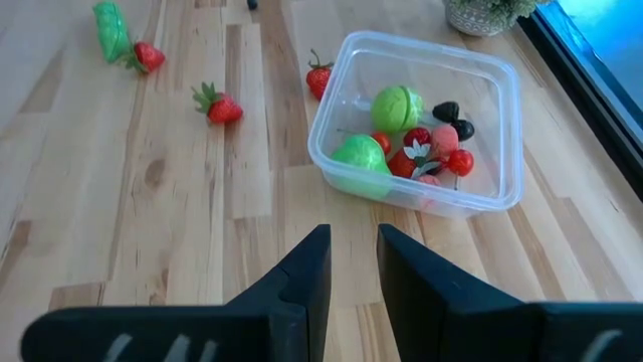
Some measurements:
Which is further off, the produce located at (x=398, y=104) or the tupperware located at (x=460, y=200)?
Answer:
the produce
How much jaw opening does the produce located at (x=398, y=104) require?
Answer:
1.9 inches
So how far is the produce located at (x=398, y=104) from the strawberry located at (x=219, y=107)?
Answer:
7.0 inches
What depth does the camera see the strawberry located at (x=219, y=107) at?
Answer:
12.9 inches
